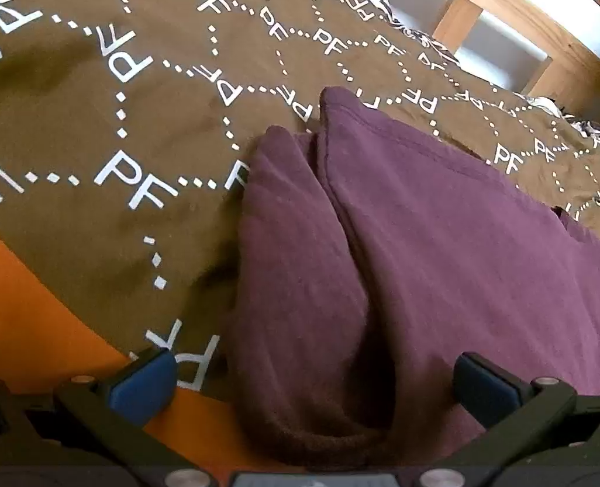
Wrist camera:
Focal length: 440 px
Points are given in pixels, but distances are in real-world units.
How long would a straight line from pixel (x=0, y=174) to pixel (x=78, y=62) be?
69 mm.
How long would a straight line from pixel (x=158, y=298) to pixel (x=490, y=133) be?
352 mm.
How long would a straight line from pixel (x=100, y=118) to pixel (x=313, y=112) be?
181 mm.
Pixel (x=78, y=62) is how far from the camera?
159 mm.
